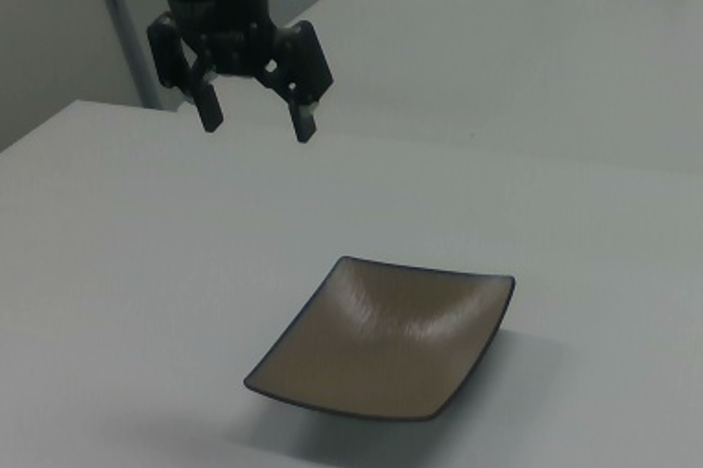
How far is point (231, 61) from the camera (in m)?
0.894
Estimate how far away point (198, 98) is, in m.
0.936
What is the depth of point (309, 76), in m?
0.871
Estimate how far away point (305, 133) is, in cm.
92.0
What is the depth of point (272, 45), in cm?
87.3
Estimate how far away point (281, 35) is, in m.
0.866
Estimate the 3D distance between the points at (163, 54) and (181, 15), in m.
0.078
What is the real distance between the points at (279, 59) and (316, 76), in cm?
3.5
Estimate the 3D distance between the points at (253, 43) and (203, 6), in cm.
5.4
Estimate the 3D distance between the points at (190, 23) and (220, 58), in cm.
5.4
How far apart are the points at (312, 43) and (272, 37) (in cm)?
3.2
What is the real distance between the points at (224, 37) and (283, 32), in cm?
5.1
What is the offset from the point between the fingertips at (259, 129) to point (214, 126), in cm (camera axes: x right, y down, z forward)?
-4.0, -0.4, 1.4
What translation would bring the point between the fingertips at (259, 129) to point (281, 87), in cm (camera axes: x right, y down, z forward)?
2.7, -3.0, -5.8
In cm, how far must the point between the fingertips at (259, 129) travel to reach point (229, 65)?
7.2
